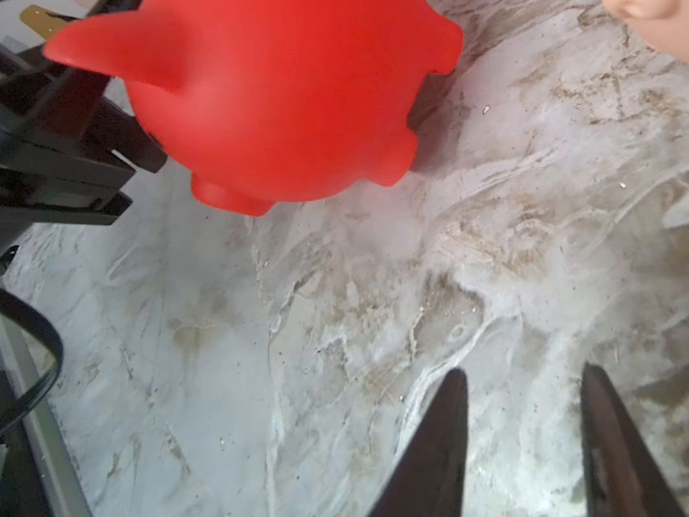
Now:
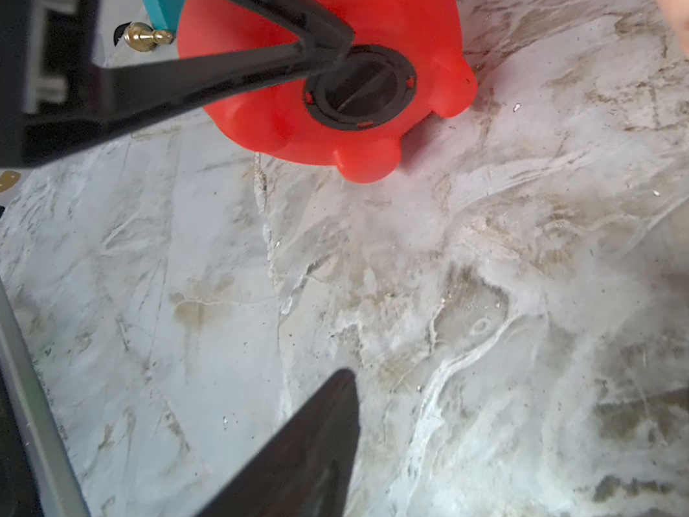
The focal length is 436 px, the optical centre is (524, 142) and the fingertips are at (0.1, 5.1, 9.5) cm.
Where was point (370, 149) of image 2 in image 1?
[338, 163]
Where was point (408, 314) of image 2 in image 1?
[389, 325]
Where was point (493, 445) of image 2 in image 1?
[473, 451]
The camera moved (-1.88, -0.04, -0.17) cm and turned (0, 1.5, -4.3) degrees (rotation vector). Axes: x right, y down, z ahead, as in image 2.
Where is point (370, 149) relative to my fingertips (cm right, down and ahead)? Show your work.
Match in image 1: (338, 163)
Lens distortion: small
Corrected for the turn = (338, 163) rotated by (0, -1.5, 4.3) degrees = (323, 149)
Parallax in x = 323 - 370 = -47 px
Pixels from centre = 323 - 524 = -201 px
Depth = (focal length * move right - pixels from centre * move ahead) / parallax = (436 * (-1.88) - (-201) * (-0.17)) / (-47) = (-819.68 - 34.17) / (-47) = -853.85 / (-47) = 18.2 cm
Right of the camera = (x - centre x) * depth / focal length = (370 - 524) * 18.2 / 436 = -6.4 cm
Down from the camera = (y - centre y) * depth / focal length = (149 - 142) * 18.2 / 436 = 0.3 cm
Offset = (right, down, depth) - fingertips = (-6.4, 0.3, 18.2) - (0.1, 5.1, 9.5) = (-6.5, -4.8, 8.7) cm
Between the fingers? no
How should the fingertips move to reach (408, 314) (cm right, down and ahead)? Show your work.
Match in image 1: (389, 325)
Lens distortion: small
Corrected for the turn = (389, 325) rotated by (0, -1.5, 4.3) degrees = (363, 315)
Parallax in x = 363 - 408 = -45 px
Pixels from centre = 363 - 524 = -161 px
Depth = (focal length * move right - pixels from centre * move ahead) / parallax = (436 * (-1.88) - (-161) * (-0.17)) / (-45) = (-819.68 - 27.37) / (-45) = -847.05 / (-45) = 18.8 cm
Right of the camera ~ -5.0 cm
Down from the camera ~ 6.9 cm
Offset = (right, down, depth) - fingertips = (-5.0, 6.9, 18.8) - (0.1, 5.1, 9.5) = (-5.1, 1.8, 9.3) cm
Between the fingers? no
